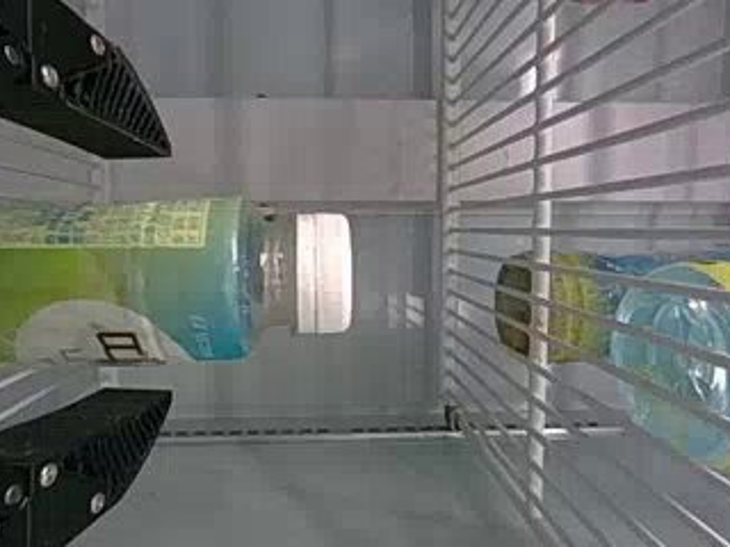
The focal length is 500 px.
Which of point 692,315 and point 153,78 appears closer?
point 692,315

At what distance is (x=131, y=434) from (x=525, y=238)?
1.214 feet

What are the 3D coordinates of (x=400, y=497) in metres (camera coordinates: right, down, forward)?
(0.022, 0.140, 0.310)

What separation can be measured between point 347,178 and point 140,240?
0.283m

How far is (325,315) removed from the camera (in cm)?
15.7

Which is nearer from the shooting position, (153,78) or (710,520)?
(710,520)

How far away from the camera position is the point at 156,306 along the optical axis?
13.8 centimetres

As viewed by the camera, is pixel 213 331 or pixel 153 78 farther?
pixel 153 78

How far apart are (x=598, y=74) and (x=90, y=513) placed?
0.484 metres

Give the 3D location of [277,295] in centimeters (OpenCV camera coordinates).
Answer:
(-2.8, 0.7, 15.5)

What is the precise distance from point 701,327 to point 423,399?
299mm

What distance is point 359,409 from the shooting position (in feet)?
1.408

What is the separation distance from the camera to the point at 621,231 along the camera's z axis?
0.183 m

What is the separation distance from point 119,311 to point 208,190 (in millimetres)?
276

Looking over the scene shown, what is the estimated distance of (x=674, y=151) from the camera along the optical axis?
430mm

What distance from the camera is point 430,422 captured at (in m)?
0.415

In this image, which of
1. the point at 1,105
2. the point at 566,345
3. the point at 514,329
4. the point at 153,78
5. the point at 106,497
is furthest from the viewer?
the point at 153,78

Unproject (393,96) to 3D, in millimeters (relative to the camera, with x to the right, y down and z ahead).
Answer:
(24, -150, 422)

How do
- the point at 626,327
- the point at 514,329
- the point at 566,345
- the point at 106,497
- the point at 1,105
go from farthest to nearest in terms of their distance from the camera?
the point at 514,329 → the point at 566,345 → the point at 626,327 → the point at 106,497 → the point at 1,105

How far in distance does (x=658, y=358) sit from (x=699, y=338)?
0.81 inches

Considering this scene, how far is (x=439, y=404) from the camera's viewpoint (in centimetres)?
42.8

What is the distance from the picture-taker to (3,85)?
114 millimetres

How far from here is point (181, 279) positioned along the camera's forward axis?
0.137 metres
